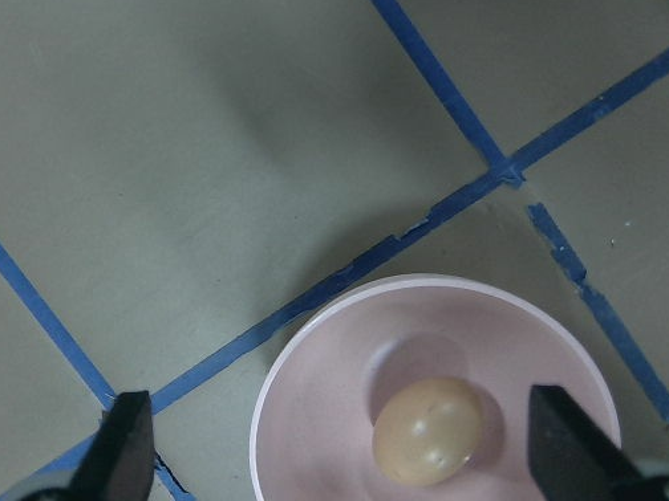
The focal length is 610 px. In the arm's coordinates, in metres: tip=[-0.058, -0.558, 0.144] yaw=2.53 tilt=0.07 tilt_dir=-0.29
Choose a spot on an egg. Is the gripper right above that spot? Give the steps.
Egg: at (426, 434)
Where the gripper would land: (333, 263)
Gap right in the image ≈ 0.041 m
Gap up in the image ≈ -0.069 m
Image right, in the arm's axes = (cos(yaw), sin(yaw)) = (cos(2.53), sin(2.53)) = (-0.819, 0.574)
Image up, in the arm's axes = (-sin(yaw), cos(yaw)) = (-0.574, -0.819)
Move = gap right × image right + gap up × image up = 0.041 × (-0.819, 0.574) + (-0.069) × (-0.574, -0.819) = (0.006, 0.080) m
Goal = tip + move = (-0.058, -0.558) + (0.006, 0.080) = (-0.052, -0.478) m
Distance to move = √(0.006² + 0.080²) = 0.080 m
Lined up (within 0.02 m)? 0.080 ≥ 0.02, so no
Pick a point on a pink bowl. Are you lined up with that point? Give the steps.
Pink bowl: at (397, 332)
Where the gripper would land: (333, 263)
Gap right in the image ≈ 0.031 m
Gap up in the image ≈ -0.032 m
Image right, in the arm's axes = (cos(yaw), sin(yaw)) = (cos(2.53), sin(2.53)) = (-0.819, 0.574)
Image up, in the arm's axes = (-sin(yaw), cos(yaw)) = (-0.574, -0.819)
Move = gap right × image right + gap up × image up = 0.031 × (-0.819, 0.574) + (-0.032) × (-0.574, -0.819) = (-0.007, 0.044) m
Goal = tip + move = (-0.058, -0.558) + (-0.007, 0.044) = (-0.065, -0.514) m
Distance to move = √((-0.007)² + 0.044²) = 0.045 m
Lined up (within 0.02 m)? 0.045 ≥ 0.02, so no
